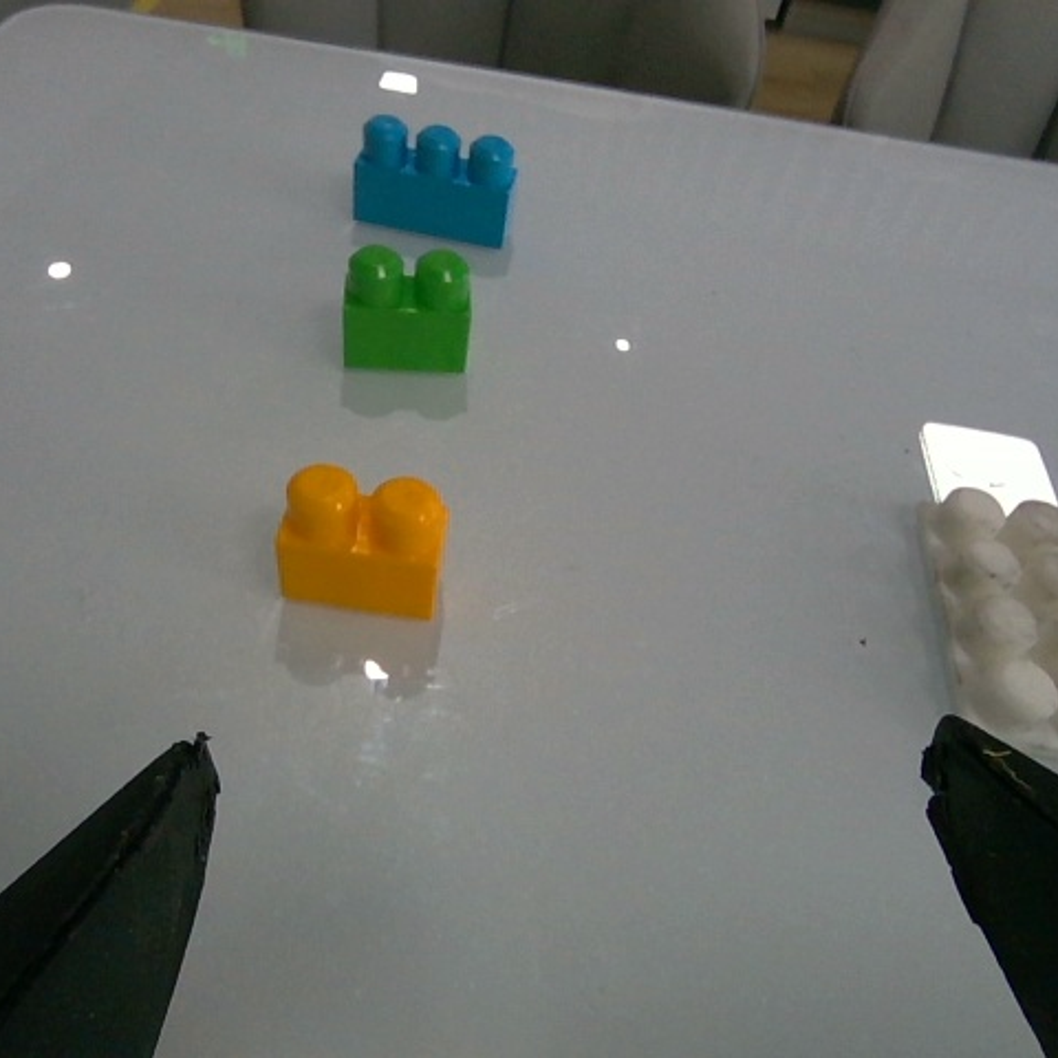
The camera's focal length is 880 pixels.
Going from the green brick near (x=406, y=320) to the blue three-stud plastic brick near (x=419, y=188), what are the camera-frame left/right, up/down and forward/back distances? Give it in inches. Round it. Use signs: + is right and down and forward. (0, -4, 4)
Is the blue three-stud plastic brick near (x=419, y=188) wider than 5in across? No
